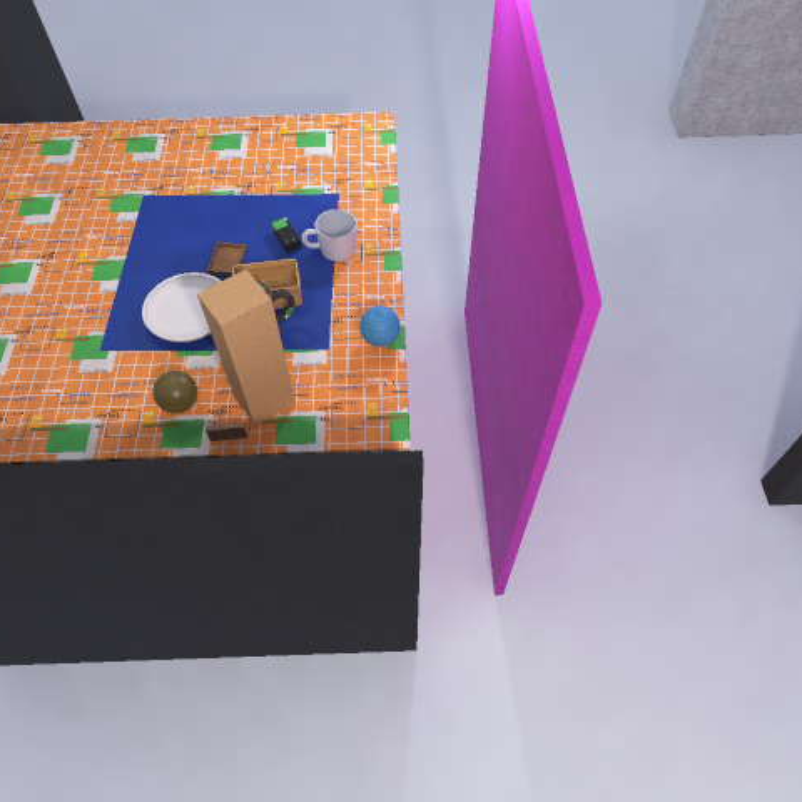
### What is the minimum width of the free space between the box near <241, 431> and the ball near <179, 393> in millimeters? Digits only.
48

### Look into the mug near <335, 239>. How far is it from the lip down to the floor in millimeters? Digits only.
56

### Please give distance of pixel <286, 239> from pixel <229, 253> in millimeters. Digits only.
108

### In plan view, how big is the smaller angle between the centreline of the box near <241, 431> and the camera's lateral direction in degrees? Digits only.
6

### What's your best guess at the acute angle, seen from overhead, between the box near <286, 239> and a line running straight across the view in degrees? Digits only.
61

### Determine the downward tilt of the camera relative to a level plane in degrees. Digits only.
57

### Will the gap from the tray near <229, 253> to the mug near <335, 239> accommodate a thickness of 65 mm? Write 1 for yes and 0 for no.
1

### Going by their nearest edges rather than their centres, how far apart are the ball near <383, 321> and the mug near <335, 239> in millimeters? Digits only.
156

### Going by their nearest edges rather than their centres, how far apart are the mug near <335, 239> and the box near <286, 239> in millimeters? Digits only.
13

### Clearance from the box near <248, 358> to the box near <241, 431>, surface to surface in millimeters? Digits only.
15

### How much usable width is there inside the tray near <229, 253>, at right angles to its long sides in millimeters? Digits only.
49

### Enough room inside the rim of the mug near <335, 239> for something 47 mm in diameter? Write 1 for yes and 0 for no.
1

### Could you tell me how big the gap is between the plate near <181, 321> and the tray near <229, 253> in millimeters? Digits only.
19

